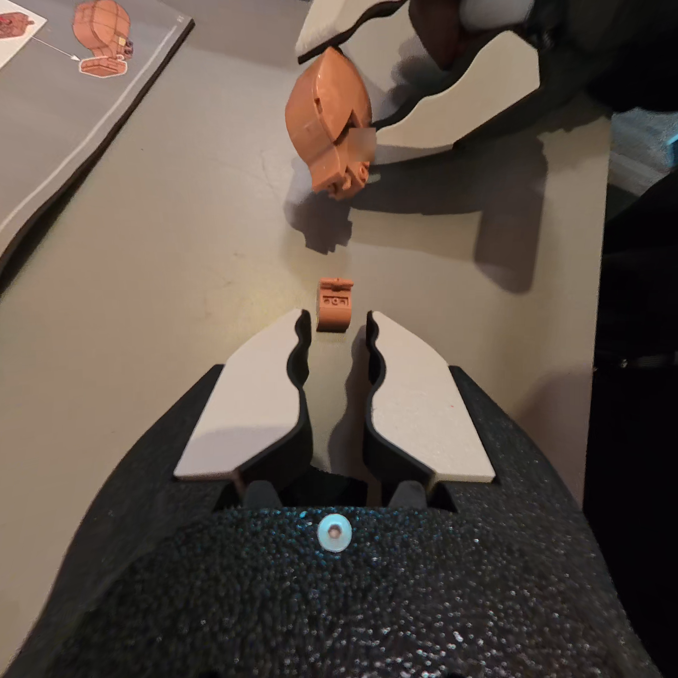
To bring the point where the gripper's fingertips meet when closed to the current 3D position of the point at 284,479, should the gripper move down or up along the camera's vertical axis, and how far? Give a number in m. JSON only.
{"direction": "down", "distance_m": 0.047}

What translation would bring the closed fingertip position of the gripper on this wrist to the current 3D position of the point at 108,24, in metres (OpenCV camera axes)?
(-0.124, -0.160, 0.012)

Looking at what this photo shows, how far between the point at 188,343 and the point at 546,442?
0.203 metres

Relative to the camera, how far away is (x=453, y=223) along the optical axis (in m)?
0.181

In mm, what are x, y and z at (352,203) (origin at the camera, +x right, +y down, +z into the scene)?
(8, -80, 168)

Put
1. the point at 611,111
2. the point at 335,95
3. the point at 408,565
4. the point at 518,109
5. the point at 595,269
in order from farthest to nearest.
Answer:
the point at 611,111 > the point at 595,269 > the point at 518,109 > the point at 335,95 > the point at 408,565

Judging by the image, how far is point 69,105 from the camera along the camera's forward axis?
0.462 ft

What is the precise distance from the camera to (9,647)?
0.103 metres

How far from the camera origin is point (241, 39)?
17.3cm

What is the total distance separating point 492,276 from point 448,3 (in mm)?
139

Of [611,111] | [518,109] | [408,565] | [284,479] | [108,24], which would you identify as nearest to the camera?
[408,565]

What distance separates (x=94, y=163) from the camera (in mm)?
141

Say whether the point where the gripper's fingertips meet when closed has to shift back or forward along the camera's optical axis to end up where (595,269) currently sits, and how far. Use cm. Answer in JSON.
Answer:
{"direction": "forward", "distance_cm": 5.6}

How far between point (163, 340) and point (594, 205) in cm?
29.8

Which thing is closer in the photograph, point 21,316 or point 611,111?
point 21,316

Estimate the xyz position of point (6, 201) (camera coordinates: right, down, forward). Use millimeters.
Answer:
(-144, -60, 123)

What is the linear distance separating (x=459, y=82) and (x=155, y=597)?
7.37 inches

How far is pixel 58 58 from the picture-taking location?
0.145 meters

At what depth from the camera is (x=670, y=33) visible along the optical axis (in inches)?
7.13

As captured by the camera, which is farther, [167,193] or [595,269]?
[595,269]

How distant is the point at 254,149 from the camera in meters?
0.161

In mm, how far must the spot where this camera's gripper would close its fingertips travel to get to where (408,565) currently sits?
109

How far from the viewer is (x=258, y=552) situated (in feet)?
0.152

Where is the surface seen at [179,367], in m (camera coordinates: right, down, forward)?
(-0.074, 0.013, 0.132)

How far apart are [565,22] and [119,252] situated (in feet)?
0.705

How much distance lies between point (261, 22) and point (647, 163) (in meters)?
2.282

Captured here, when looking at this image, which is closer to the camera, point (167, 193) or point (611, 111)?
point (167, 193)
